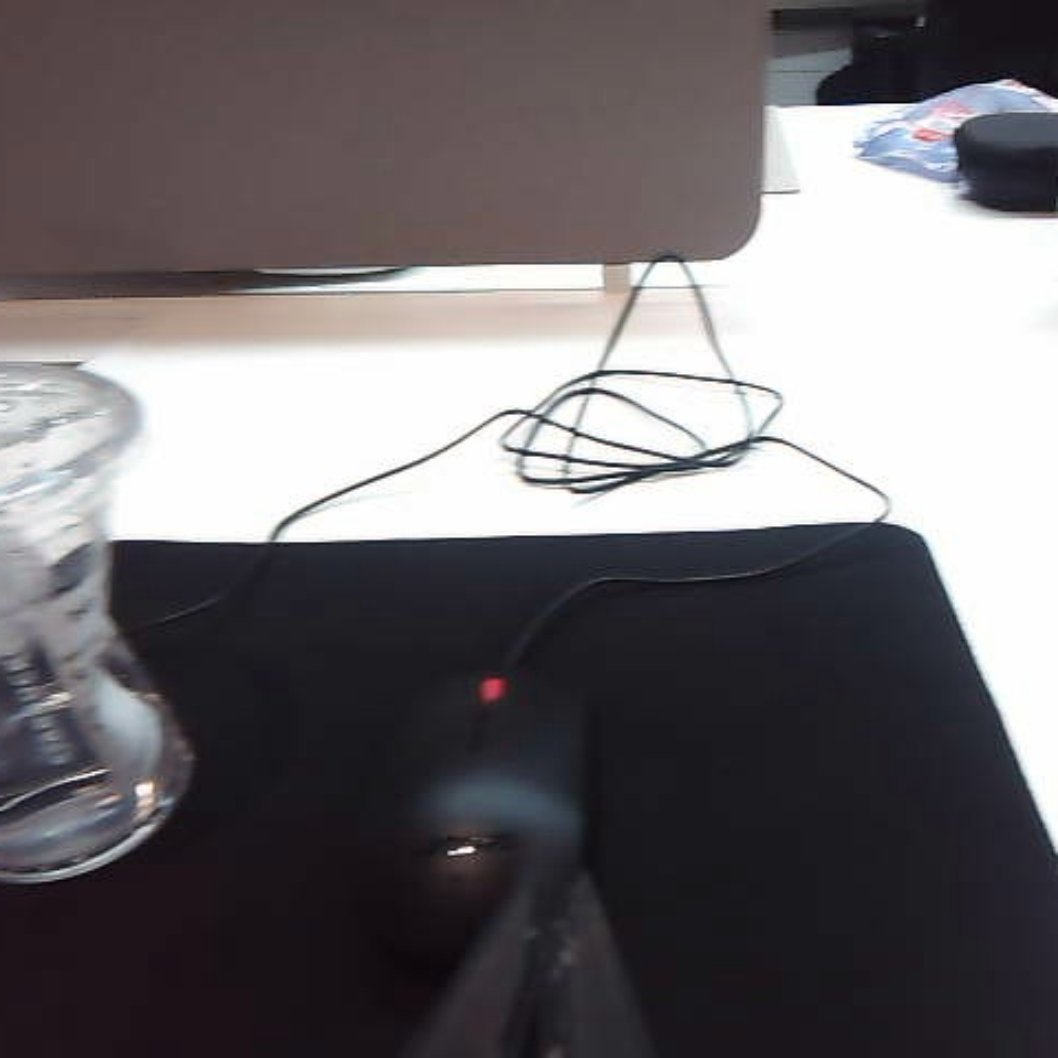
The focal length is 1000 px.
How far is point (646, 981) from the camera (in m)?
0.245
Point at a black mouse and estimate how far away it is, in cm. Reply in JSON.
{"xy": [477, 816], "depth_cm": 25.1}
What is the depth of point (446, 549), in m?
0.416
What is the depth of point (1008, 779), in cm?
29.8
